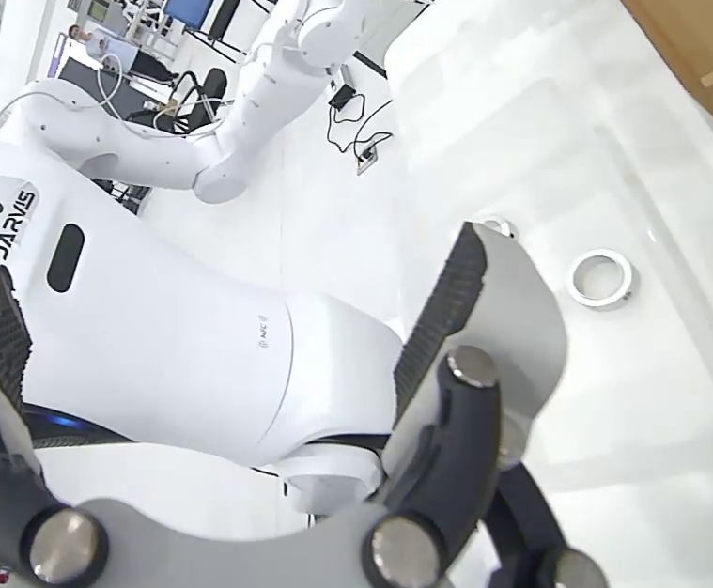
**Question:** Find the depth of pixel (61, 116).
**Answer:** 45.1cm

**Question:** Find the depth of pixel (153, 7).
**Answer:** 391.0cm

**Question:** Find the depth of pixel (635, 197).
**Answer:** 42.7cm

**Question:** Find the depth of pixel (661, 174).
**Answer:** 41.6cm

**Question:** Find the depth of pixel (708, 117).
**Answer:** 40.1cm

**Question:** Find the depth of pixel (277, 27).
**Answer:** 49.9cm

